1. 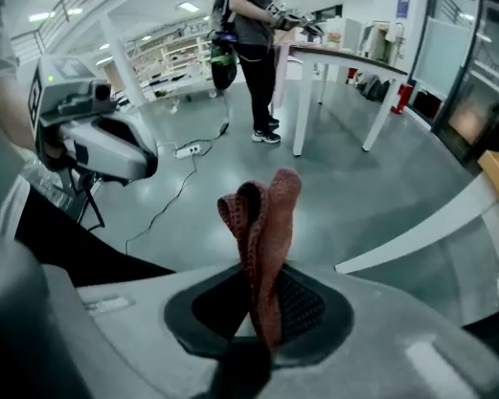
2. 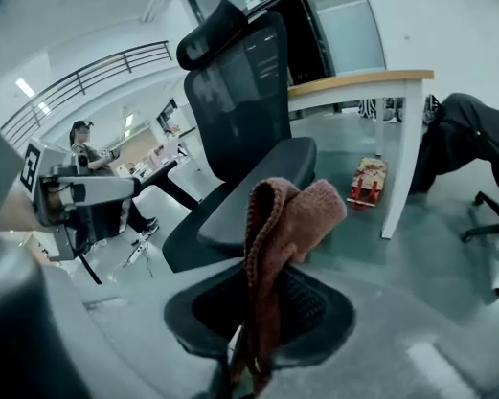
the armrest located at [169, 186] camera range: 582 millimetres
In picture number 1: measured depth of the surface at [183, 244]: 820 millimetres
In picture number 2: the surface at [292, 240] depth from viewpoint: 91 millimetres
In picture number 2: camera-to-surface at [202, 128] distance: 593 millimetres
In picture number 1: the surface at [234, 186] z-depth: 981 millimetres
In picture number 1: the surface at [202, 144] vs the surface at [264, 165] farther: the surface at [202, 144]
